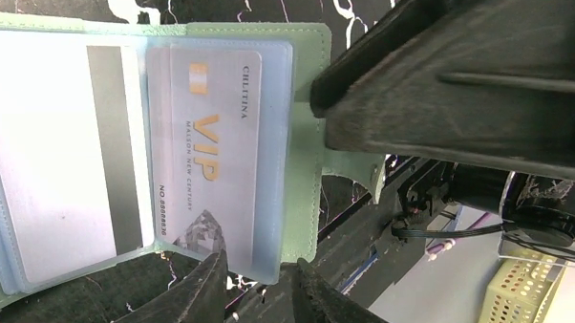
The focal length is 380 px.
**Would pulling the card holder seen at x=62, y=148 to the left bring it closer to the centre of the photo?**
No

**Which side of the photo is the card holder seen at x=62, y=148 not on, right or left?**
Right

